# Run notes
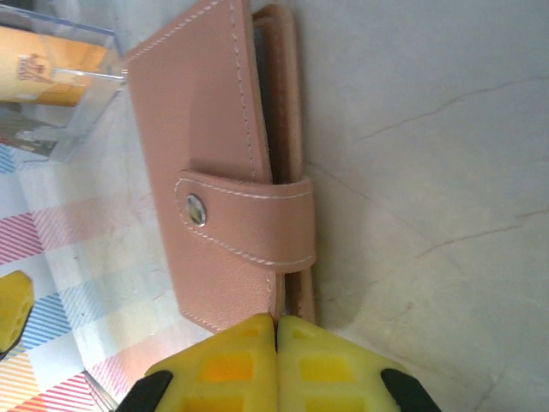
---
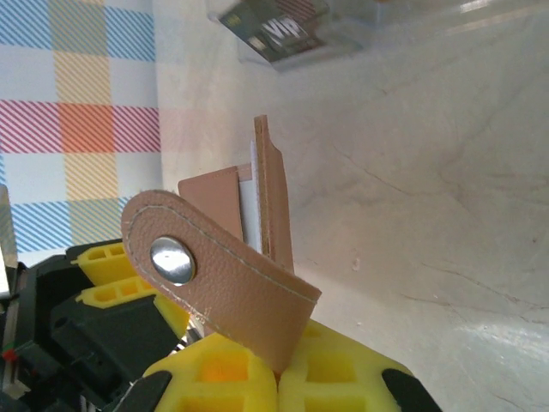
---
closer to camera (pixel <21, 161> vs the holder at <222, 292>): holder at <222, 292>
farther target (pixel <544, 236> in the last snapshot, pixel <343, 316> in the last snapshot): pixel <343, 316> in the last snapshot
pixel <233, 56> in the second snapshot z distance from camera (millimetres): 311
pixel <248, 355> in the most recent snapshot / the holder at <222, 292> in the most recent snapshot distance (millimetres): 19
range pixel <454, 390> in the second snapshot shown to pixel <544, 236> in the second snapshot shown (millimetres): 78
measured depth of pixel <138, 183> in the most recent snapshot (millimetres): 662
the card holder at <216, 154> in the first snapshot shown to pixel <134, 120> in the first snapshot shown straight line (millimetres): 99
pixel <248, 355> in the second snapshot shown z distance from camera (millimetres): 70
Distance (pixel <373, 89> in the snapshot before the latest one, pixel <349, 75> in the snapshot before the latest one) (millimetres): 7
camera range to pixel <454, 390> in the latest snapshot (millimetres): 144
